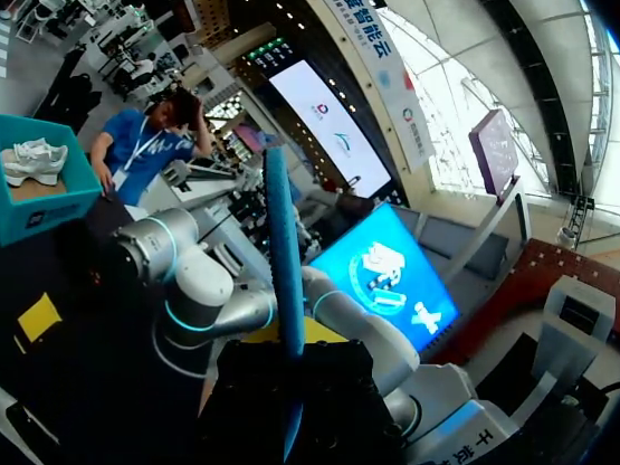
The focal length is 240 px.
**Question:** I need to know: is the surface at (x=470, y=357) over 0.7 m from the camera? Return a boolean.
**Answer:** true

